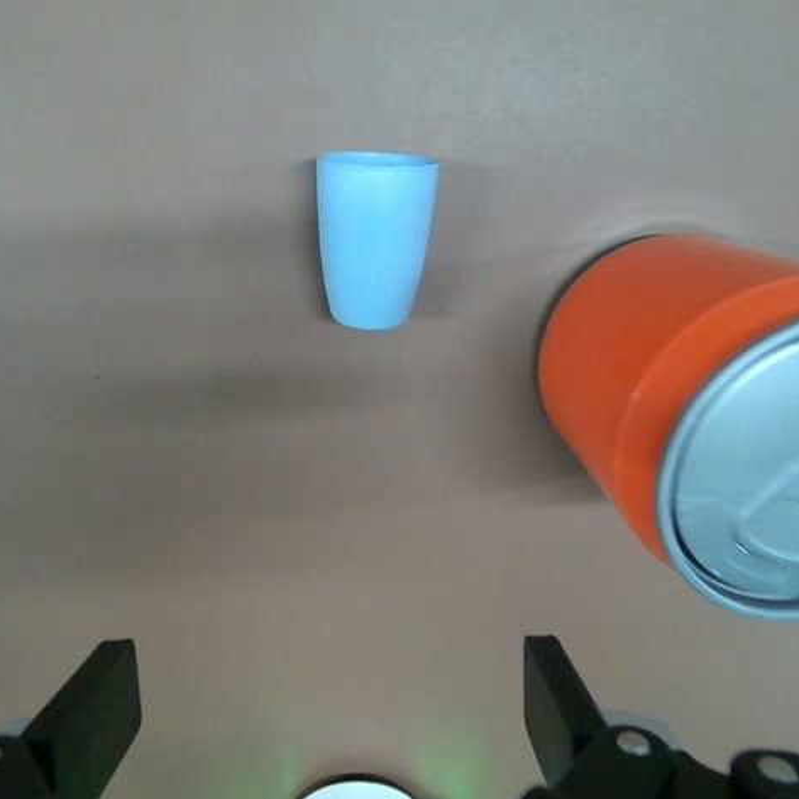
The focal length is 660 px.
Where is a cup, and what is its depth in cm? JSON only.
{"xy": [376, 237], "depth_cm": 39.9}
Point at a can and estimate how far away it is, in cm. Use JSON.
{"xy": [710, 440], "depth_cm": 30.3}
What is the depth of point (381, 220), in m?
0.394
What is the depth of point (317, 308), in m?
0.481
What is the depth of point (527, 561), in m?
0.564
